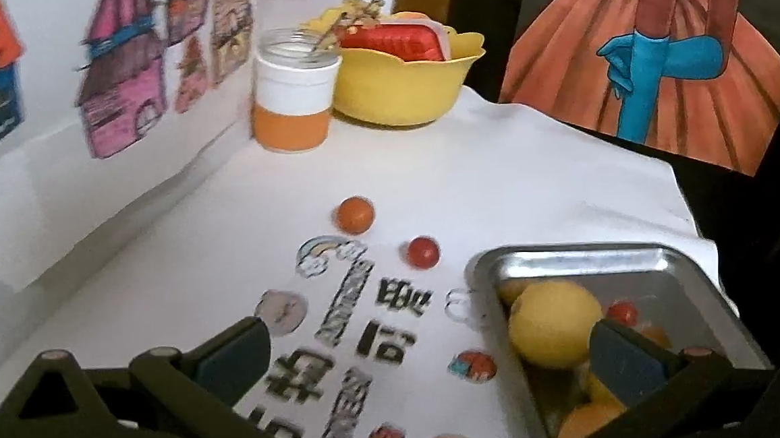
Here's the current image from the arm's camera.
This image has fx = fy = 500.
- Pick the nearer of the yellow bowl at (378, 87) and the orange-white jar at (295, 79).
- It looks like the orange-white jar is nearer.
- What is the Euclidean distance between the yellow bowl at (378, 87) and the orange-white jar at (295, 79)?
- I'd say 104 millimetres.
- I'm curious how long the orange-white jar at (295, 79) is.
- Roughly 116 millimetres.
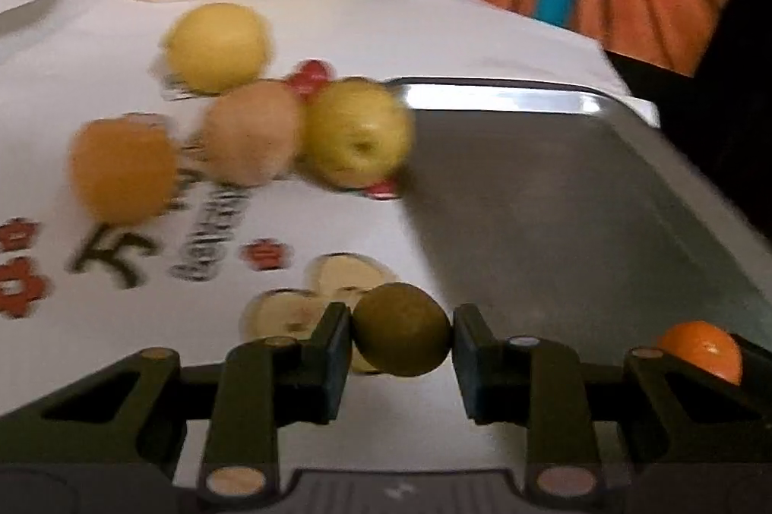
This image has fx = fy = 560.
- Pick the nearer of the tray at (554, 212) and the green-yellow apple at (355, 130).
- It looks like the green-yellow apple is nearer.
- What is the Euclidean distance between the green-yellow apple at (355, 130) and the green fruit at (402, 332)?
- I'd say 129 millimetres.
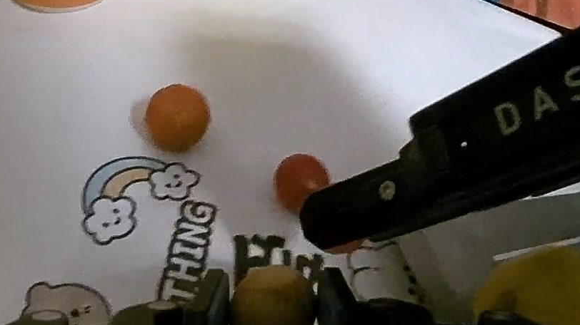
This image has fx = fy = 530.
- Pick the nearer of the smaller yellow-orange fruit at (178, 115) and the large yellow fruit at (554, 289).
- It looks like the large yellow fruit is nearer.
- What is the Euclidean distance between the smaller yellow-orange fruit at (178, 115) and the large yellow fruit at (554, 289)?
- I'd say 168 millimetres.
